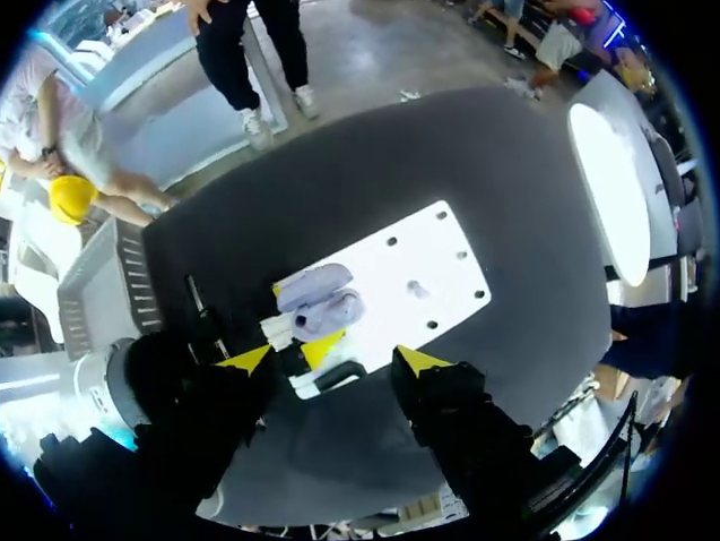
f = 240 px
Prompt: So how far away from us is the point at (327, 378) in this picture (cm)?
Response: roughly 26.6cm

Prompt: Tell me how far into the scene the point at (329, 448) sits, measured from the camera. Measure in cm.
Response: roughly 27.3cm

Prompt: The point at (426, 161) and the point at (215, 154): distance (cm)?
Response: roughly 123.0cm

Prompt: Would you say the point at (426, 161) is behind the point at (215, 154), depth-wise, from the camera's view?
Response: no

